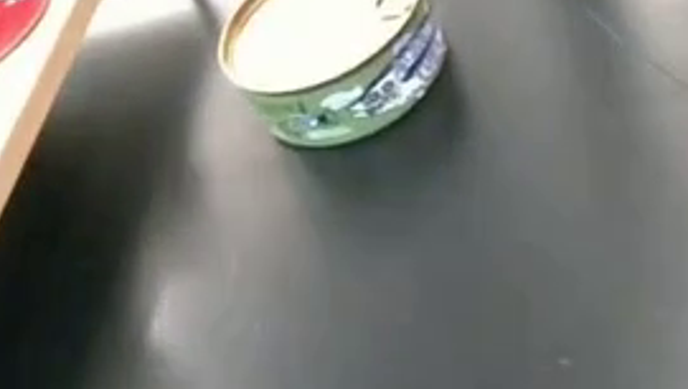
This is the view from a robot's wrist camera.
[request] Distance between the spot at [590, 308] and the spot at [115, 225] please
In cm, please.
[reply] Approximately 20.5 centimeters.
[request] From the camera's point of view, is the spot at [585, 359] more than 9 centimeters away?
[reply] Yes.
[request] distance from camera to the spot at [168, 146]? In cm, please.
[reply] Approximately 37.3 centimeters.
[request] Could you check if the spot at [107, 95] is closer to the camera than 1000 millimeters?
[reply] Yes.
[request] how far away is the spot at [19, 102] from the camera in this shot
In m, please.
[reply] Approximately 0.361 meters.
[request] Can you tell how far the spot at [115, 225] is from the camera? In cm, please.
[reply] Approximately 35.4 centimeters.
